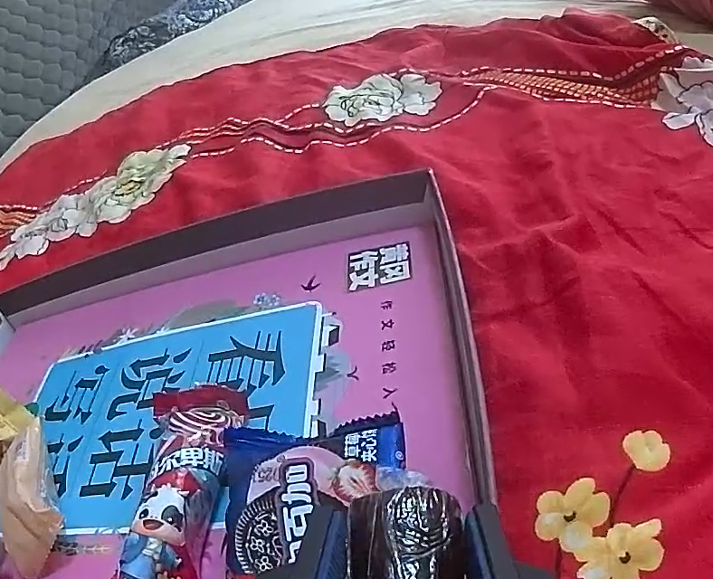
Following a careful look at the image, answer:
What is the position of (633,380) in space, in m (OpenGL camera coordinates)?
(0.098, -0.030, -0.177)

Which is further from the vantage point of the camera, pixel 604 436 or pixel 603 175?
pixel 603 175

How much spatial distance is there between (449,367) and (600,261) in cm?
8.2

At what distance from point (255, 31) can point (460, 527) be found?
3.067ft

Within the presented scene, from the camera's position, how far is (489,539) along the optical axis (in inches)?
3.84

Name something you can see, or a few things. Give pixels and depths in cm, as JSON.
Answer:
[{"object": "blue cookie packet", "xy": [279, 507], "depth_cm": 14.9}, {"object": "dark brown wrapped cake", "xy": [405, 561], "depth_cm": 10.6}]

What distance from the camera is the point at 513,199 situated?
0.28m

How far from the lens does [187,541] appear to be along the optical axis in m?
0.15

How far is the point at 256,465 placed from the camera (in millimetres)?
162

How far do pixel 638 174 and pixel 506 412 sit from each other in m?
0.17

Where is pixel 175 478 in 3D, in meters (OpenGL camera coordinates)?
(-0.059, -0.058, -0.163)

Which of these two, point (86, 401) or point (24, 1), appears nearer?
point (86, 401)

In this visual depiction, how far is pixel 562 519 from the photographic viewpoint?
148mm

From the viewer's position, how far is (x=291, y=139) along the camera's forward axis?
412mm

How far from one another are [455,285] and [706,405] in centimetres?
10.5

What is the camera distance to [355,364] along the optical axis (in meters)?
0.22

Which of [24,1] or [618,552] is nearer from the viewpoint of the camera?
[618,552]

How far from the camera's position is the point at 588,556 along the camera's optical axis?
0.14m
